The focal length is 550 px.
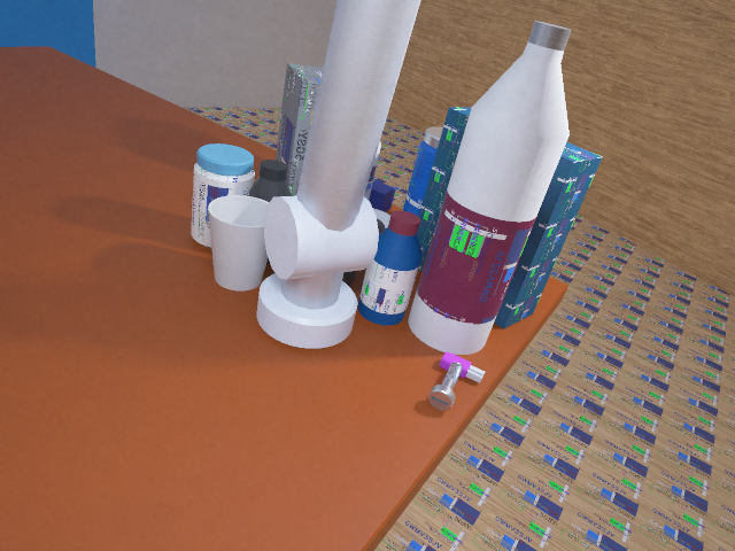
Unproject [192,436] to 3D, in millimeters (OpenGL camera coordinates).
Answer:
(-131, -121, -408)

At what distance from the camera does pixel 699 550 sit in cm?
131.0

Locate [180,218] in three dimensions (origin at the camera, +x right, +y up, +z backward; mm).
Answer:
(-234, 71, -685)

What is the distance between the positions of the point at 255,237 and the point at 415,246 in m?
0.159

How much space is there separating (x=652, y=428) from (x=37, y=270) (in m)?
1.704

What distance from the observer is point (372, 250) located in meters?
0.501

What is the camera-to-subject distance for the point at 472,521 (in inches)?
49.11

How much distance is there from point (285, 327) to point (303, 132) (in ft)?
1.084

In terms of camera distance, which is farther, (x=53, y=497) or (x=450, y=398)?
(x=450, y=398)

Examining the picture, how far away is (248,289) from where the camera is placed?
1.913 feet

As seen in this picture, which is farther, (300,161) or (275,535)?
(300,161)

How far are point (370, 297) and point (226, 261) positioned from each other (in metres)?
0.152

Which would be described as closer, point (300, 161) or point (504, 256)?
point (504, 256)

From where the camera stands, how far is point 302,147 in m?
0.744

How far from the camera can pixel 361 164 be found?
44.1 cm

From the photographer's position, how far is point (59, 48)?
2029mm

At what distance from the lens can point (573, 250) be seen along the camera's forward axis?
269.6 centimetres
